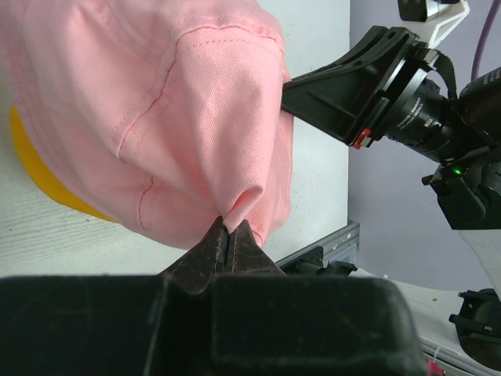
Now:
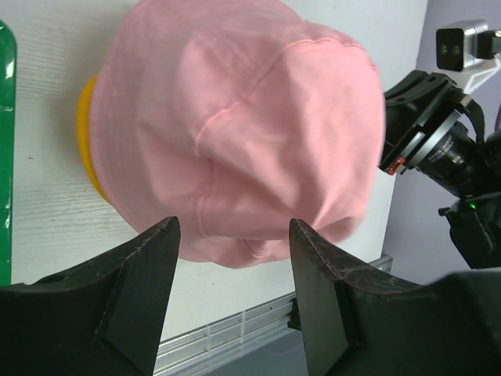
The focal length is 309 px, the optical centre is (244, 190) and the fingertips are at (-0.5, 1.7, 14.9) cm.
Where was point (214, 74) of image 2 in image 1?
[111, 69]
